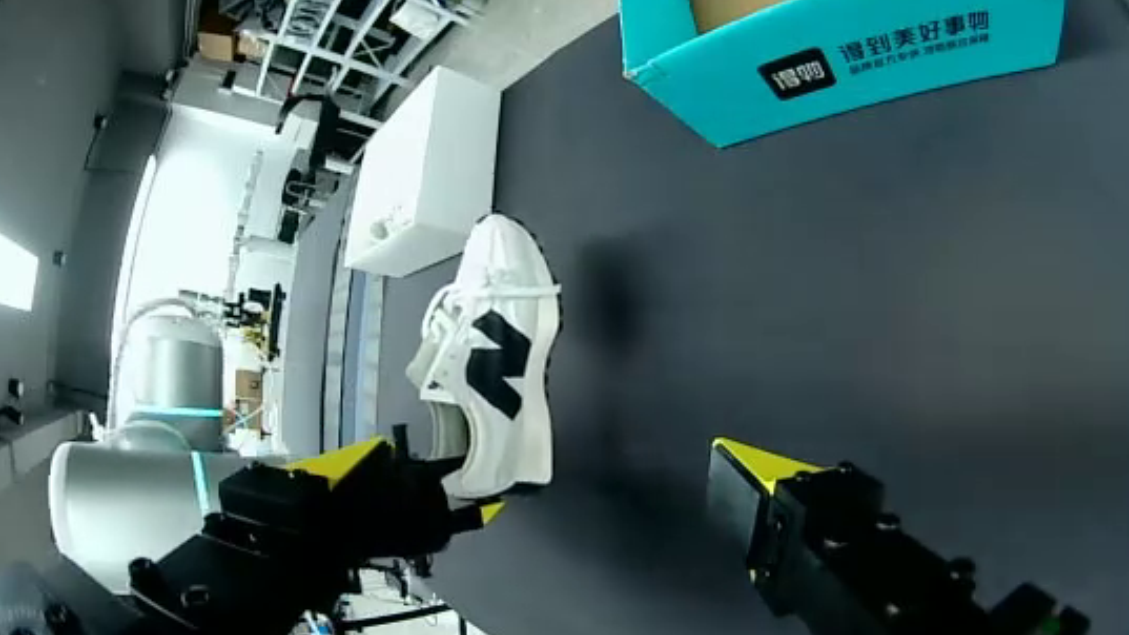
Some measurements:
Is the shoe at 490,324's width under 5cm? (yes/no)
Answer:
No
Of the teal shoebox at 831,9 and the white shoebox at 425,179, which lies nearer to the camera?
Answer:
The teal shoebox
Say the depth of the shoe at 490,324.
Answer:
40.2cm
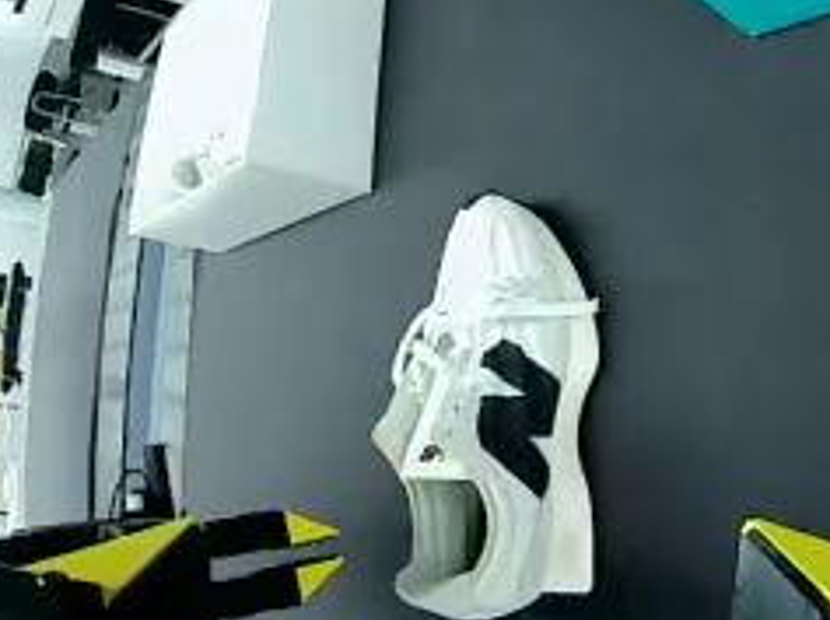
Of the shoe at 499,366 and the white shoebox, which lies nearer to the camera?
Answer:
The shoe
